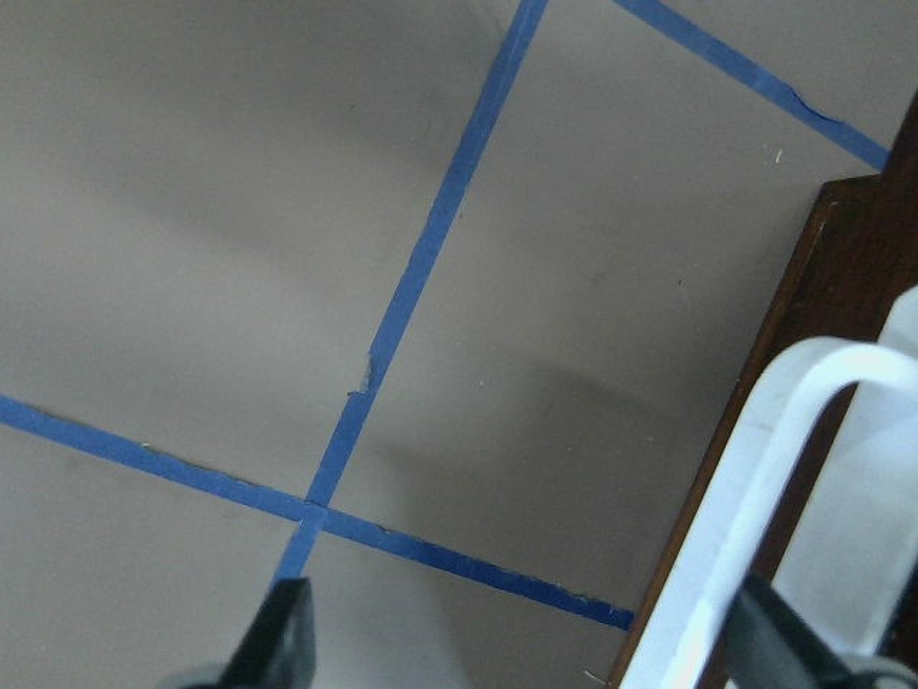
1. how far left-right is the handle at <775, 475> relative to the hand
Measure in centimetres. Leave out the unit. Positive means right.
6
